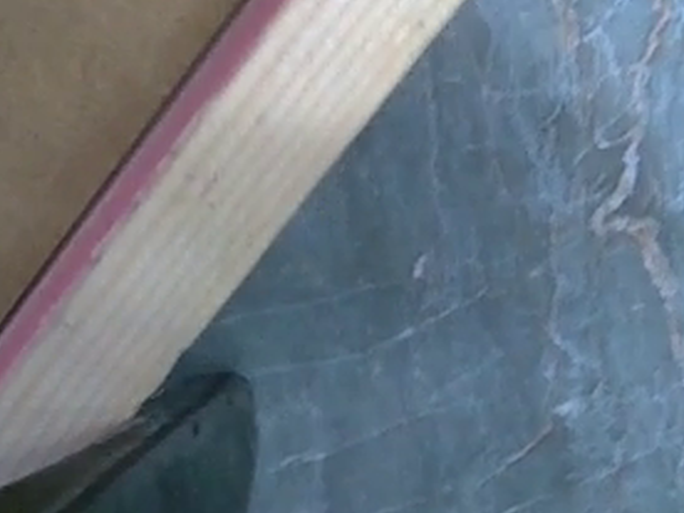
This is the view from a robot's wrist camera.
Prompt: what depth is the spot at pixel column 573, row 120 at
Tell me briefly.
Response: Approximately 5.7 inches.

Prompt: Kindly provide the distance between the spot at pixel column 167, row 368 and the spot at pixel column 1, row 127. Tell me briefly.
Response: They're about 1.3 inches apart.

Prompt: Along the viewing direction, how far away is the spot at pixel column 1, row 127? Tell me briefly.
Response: About 5.1 inches.

